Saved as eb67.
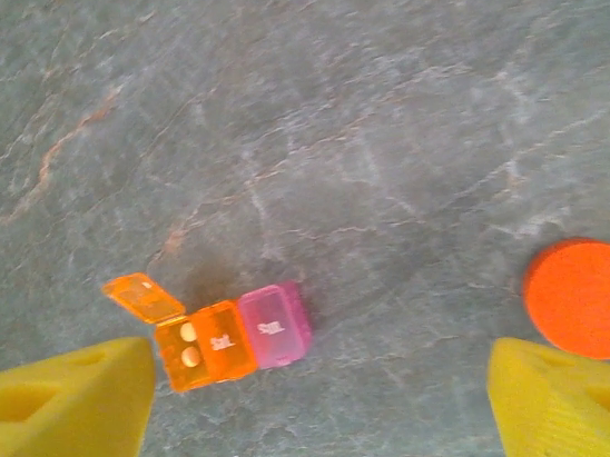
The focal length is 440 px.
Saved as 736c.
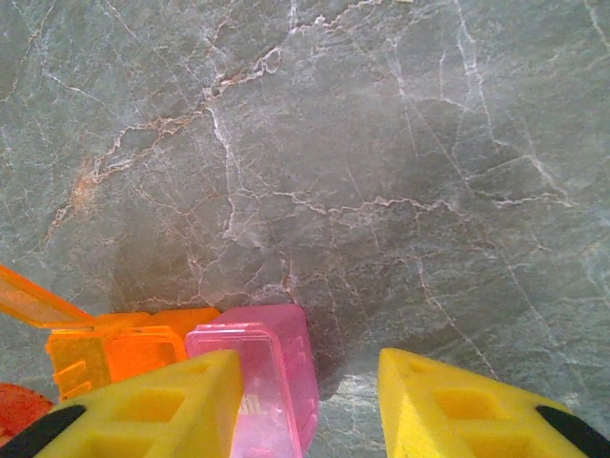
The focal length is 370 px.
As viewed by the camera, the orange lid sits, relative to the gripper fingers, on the left.
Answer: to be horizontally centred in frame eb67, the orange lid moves left.
